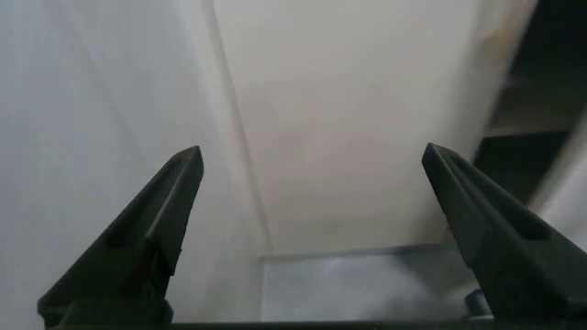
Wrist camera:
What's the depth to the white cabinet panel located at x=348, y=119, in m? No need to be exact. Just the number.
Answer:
0.47
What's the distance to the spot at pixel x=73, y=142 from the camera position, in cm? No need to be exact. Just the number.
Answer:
16
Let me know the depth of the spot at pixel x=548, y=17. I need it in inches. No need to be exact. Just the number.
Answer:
15
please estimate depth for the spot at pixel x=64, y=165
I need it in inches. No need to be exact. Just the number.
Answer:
6
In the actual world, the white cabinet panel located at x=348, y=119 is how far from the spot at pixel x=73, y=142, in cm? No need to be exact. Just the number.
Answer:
38
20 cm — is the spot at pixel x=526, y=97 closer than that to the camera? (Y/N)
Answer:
N.
